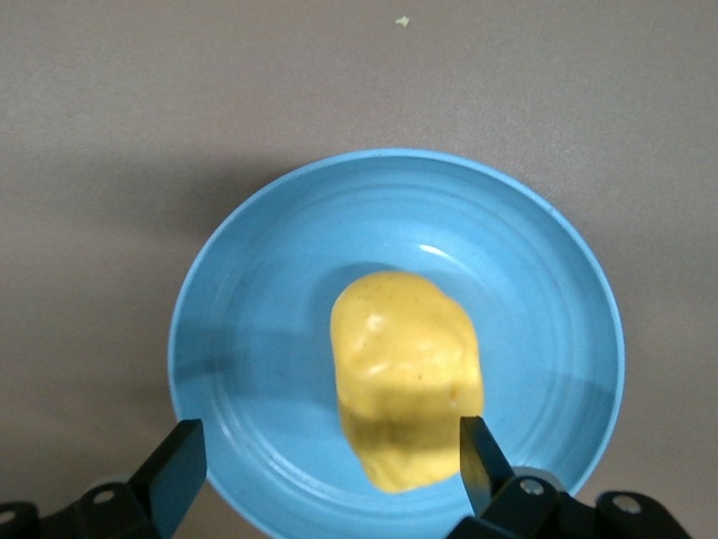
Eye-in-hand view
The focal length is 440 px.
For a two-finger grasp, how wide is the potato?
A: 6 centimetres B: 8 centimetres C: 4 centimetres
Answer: A
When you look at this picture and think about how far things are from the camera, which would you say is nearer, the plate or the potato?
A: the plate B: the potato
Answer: B
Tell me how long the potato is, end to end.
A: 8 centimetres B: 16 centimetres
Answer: A
